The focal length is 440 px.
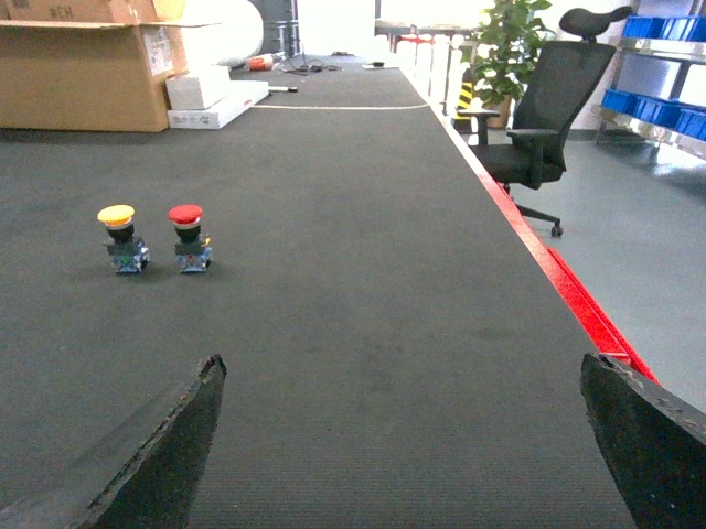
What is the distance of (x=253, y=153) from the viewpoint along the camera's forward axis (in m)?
0.991

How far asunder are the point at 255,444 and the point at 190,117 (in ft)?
3.417

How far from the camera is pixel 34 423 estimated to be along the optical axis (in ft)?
1.154

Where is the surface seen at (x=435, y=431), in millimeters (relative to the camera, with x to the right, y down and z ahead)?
(59, 124, 351)

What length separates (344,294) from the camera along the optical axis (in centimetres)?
51.4

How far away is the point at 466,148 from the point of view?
41.52 inches

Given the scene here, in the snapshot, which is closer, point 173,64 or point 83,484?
point 83,484

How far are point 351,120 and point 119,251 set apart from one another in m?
0.897

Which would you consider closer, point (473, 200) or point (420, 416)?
point (420, 416)

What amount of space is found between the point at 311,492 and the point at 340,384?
101 millimetres

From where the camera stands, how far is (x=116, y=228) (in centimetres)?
51.2

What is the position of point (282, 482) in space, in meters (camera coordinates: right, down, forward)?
(-0.055, 0.148, 0.315)

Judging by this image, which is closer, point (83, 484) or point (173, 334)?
point (83, 484)

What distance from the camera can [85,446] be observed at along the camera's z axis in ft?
1.098

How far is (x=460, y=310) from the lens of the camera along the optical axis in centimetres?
49.3

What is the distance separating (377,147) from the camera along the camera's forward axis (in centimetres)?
104.6

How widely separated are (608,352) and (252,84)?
144.4 cm

